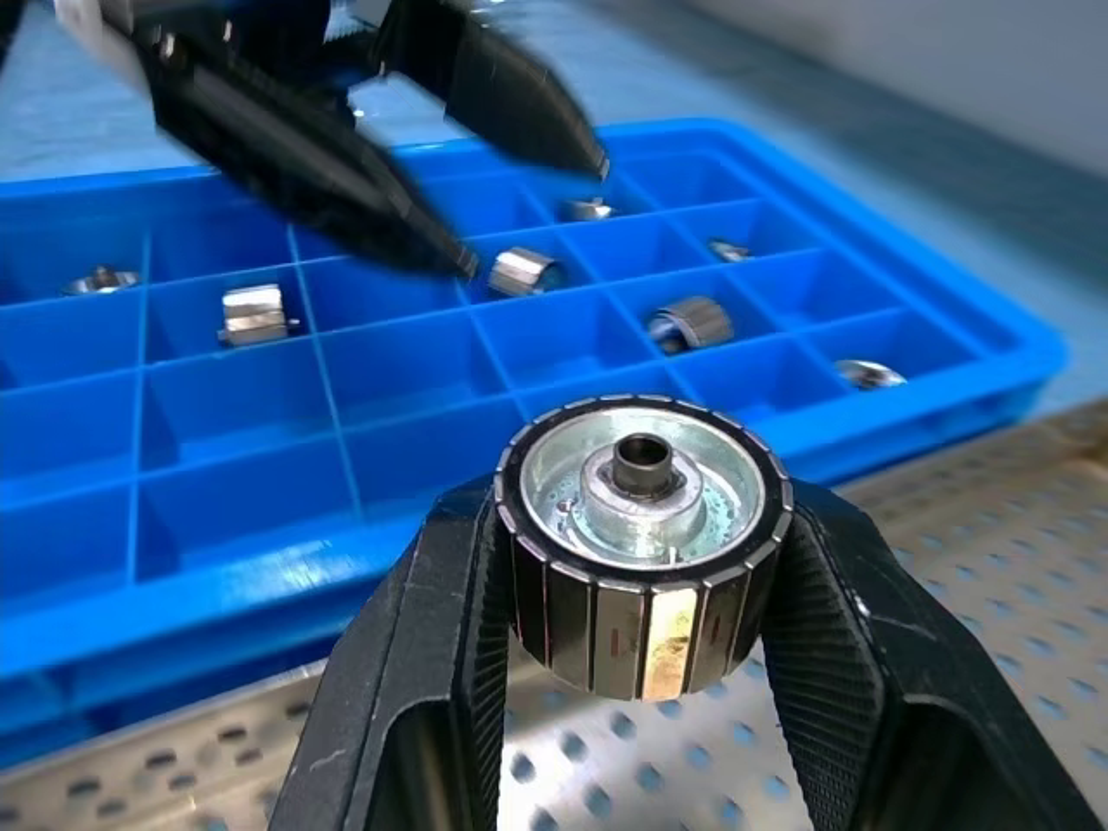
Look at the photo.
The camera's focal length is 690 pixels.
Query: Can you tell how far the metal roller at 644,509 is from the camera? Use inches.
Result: 3.1 inches.
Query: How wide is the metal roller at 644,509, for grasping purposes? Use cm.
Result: 3.0 centimetres.
